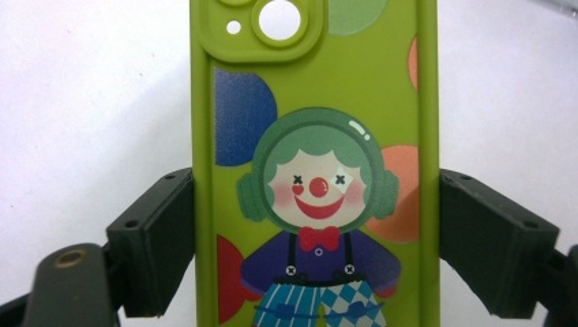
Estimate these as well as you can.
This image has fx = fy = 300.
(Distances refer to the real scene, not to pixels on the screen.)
The spot at (342, 25) and the spot at (360, 221) are 5 cm apart.
In the real scene, the spot at (271, 307) and the spot at (465, 66) are separated by 19 cm, point to point.
From where the picture was taken, the spot at (271, 14) is about 8 cm away.
The camera is separated from the spot at (173, 205) by 7 cm.
Seen from the camera, the spot at (342, 25) lies at a depth of 8 cm.
From the lens, the spot at (254, 198) is about 8 cm away.
The offset in depth of the spot at (465, 66) relative to the spot at (360, 221) is 11 cm.
The estimated depth of the spot at (271, 307) from the camera is 8 cm.
